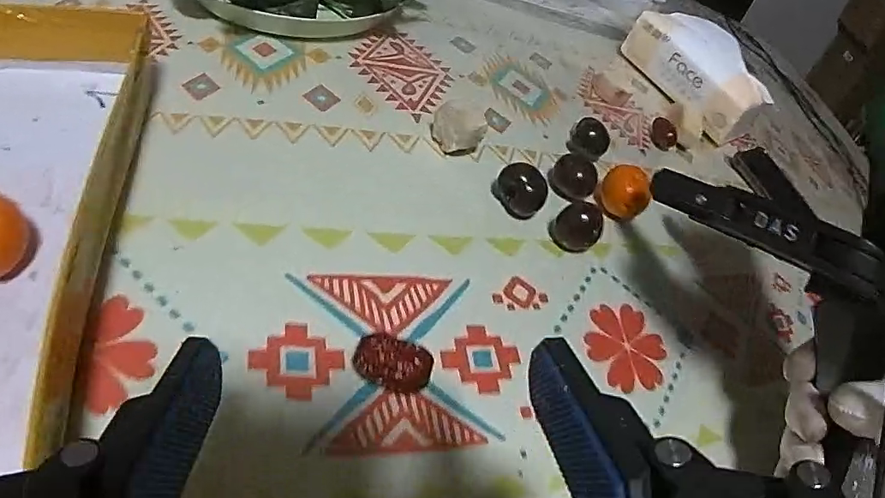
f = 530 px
does moving the plums to the red date mean bringing it closer to the camera or farther from the camera?
closer
The plums stays where it is. Does the yellow-rimmed tray at <107, 174> need to be moved left or right to reach it?
right
Is the yellow-rimmed tray at <107, 174> to the right of the red date or to the left of it, in the image?
left
Does sliding the yellow-rimmed tray at <107, 174> across to the plums bring it closer to the camera or take it farther from the camera?
farther
In the robot's view, is the red date narrower than 4 centimetres? (yes/no)
yes
